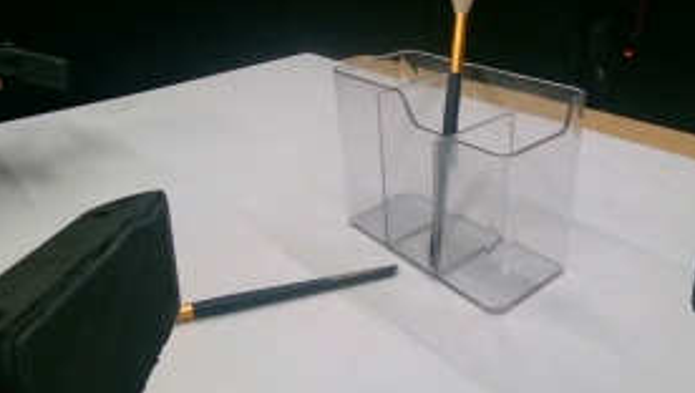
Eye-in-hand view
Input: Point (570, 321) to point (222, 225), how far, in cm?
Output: 22.2 cm.
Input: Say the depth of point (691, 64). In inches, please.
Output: 63.3 in.
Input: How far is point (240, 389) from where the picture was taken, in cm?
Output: 24.4 cm.
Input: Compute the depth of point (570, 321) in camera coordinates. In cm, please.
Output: 25.8 cm.
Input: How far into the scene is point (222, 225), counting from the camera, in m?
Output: 0.369 m.
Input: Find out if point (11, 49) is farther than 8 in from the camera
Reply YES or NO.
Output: YES.
